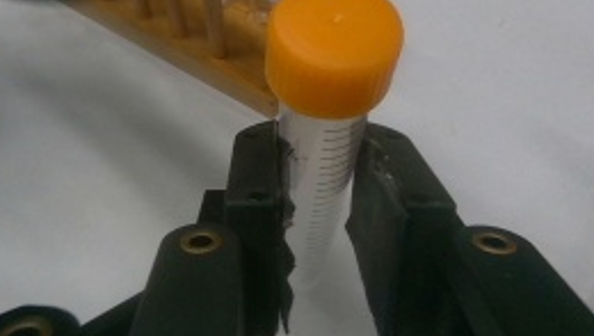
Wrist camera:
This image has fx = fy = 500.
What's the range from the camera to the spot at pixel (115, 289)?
21.0cm
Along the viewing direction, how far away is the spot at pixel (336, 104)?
6.5cm
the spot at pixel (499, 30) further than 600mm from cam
no
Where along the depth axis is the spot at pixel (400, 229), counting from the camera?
7.8cm
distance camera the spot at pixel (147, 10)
28.5cm
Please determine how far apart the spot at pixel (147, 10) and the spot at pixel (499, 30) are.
21.8cm
